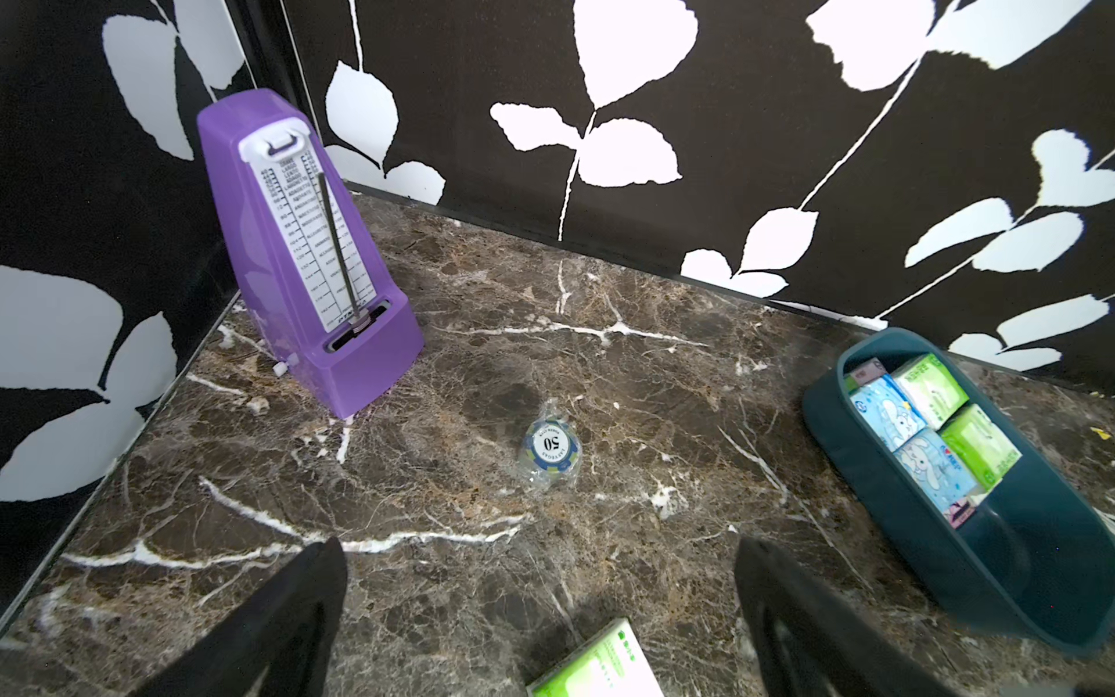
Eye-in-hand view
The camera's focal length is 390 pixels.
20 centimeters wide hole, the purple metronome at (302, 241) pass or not yes
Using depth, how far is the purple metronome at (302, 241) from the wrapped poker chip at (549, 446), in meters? 0.198 meters
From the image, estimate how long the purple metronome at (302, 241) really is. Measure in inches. 8.0 inches
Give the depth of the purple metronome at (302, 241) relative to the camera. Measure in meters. 0.221 meters
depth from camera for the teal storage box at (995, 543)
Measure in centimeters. 37.8 centimeters
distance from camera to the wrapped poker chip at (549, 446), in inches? 11.2 inches
